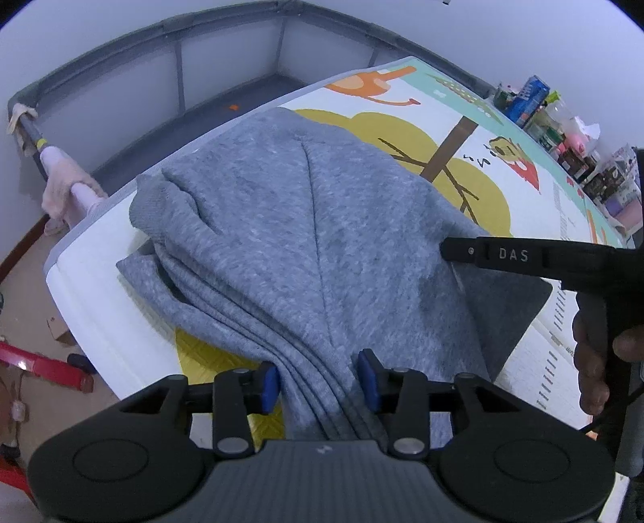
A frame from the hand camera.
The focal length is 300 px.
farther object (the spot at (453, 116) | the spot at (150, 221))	the spot at (453, 116)
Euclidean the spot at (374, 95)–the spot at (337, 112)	11.4 cm
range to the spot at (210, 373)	18.5 cm
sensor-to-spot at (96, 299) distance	18.7 cm
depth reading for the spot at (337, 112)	36.8 cm
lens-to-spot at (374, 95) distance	42.3 cm
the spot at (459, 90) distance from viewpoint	58.7 cm
